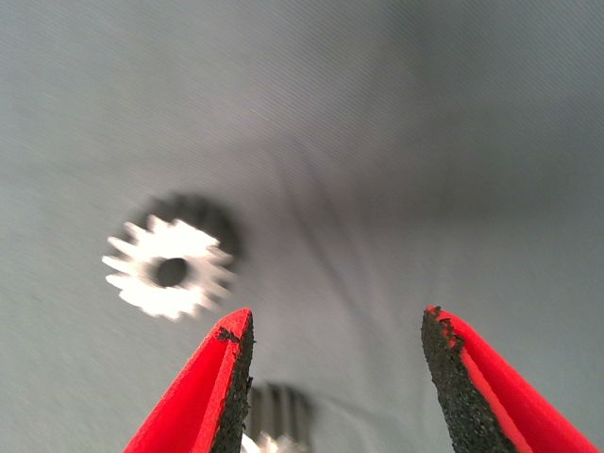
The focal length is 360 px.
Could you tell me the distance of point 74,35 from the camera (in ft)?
0.35

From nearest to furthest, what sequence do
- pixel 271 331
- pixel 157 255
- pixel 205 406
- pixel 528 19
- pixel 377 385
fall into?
1. pixel 205 406
2. pixel 528 19
3. pixel 157 255
4. pixel 271 331
5. pixel 377 385

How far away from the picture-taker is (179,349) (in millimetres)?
168

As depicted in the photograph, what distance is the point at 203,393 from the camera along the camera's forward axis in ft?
0.22

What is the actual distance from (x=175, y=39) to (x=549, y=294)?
0.19m

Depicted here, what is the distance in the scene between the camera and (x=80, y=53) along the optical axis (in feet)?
0.36

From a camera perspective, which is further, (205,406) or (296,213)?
(296,213)

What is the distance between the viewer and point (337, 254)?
0.15 meters

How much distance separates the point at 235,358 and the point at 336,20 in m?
0.10

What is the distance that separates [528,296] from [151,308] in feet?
0.56

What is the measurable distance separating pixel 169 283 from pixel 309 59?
0.10 metres

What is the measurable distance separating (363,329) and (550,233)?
9.3 centimetres

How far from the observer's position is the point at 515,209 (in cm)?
14.8

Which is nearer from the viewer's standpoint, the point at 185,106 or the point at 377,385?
the point at 185,106

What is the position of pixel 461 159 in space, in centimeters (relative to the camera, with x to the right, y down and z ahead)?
(5.8, -2.3, 13.8)

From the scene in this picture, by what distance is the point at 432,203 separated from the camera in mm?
146

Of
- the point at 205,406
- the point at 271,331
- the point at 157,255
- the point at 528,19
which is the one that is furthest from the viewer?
the point at 271,331

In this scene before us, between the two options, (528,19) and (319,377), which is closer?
(528,19)

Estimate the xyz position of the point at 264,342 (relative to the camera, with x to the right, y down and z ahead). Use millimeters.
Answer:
(-21, 58, 173)

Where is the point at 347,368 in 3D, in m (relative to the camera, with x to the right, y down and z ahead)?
(0.020, 0.075, 0.185)

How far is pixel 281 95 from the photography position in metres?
0.12

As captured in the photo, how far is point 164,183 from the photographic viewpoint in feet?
0.43

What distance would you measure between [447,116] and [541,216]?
0.06 metres
